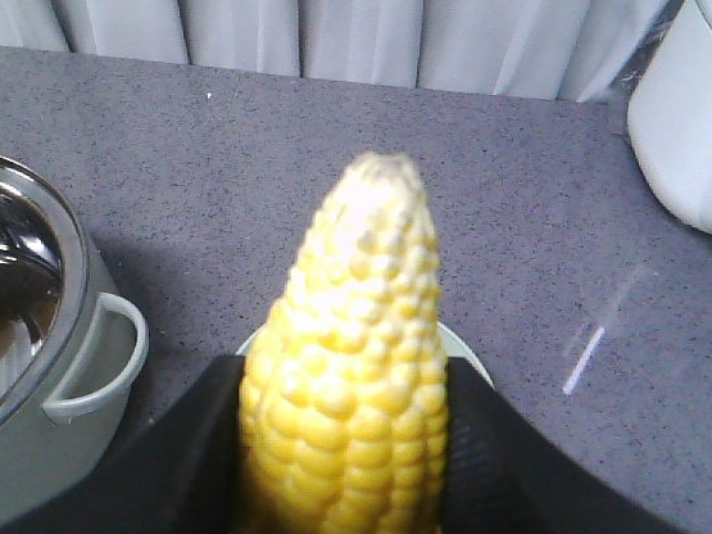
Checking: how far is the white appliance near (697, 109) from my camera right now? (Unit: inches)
20.7 in

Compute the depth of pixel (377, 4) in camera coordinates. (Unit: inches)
24.6 in

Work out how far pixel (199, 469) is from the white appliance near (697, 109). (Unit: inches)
21.9 in

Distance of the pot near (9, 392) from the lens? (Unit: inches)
12.8 in

